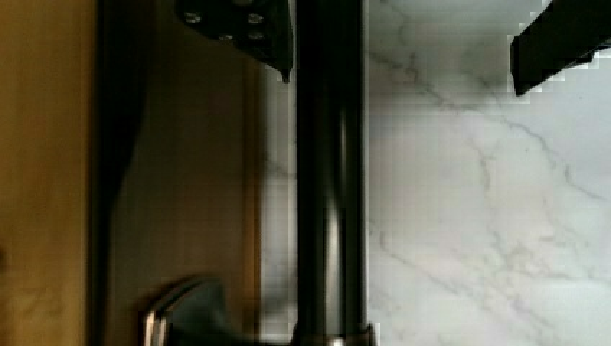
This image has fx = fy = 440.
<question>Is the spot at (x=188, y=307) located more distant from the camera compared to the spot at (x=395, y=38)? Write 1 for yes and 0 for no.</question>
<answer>0</answer>
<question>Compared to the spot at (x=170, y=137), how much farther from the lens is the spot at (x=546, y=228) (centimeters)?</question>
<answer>Behind the spot at (x=170, y=137), at a greater camera distance, sits the spot at (x=546, y=228), by 5.6 centimetres.</answer>
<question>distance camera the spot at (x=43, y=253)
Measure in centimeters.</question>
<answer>The z-distance from the camera to the spot at (x=43, y=253) is 10.0 centimetres.</answer>
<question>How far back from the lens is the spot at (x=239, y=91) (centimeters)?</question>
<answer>Seen from the camera, the spot at (x=239, y=91) lies at a depth of 19.8 centimetres.</answer>
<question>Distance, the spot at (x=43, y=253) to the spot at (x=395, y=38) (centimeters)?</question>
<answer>Taking depth into account, the spot at (x=43, y=253) and the spot at (x=395, y=38) are 17.2 centimetres apart.</answer>
